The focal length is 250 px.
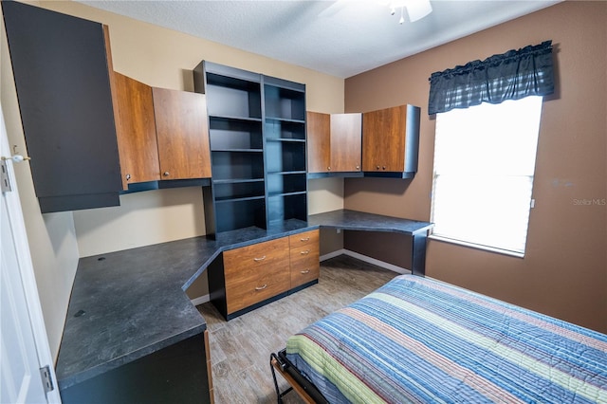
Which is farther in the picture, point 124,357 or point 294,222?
point 294,222

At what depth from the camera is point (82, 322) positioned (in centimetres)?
122

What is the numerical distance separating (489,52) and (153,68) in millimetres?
3190

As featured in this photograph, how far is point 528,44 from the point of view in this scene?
2.19 meters

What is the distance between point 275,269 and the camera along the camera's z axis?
264cm

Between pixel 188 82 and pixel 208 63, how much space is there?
0.37 meters

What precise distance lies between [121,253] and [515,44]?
13.1ft

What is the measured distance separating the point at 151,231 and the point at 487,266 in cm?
341

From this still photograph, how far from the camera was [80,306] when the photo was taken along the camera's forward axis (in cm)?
137

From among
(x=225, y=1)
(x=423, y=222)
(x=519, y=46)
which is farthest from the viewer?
(x=423, y=222)

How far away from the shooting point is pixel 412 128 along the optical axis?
9.66ft

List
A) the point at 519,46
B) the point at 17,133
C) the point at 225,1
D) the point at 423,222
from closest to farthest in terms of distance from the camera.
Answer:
1. the point at 17,133
2. the point at 225,1
3. the point at 519,46
4. the point at 423,222

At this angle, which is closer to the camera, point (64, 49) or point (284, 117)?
point (64, 49)

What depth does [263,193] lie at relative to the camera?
109 inches

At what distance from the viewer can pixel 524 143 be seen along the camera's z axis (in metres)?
2.32

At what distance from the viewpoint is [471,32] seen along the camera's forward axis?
2.48m

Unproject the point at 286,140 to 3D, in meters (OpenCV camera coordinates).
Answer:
(-0.19, -0.71, 2.88)

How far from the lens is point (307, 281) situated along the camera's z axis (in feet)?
9.78

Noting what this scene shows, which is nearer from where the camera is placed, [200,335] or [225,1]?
[200,335]

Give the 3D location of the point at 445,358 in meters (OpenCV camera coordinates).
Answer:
(0.66, 0.73, 1.15)

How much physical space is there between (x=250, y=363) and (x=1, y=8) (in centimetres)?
234

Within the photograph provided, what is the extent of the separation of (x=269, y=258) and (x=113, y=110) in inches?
70.7

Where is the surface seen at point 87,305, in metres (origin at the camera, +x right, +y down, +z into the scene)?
(-1.20, 0.58, 1.38)
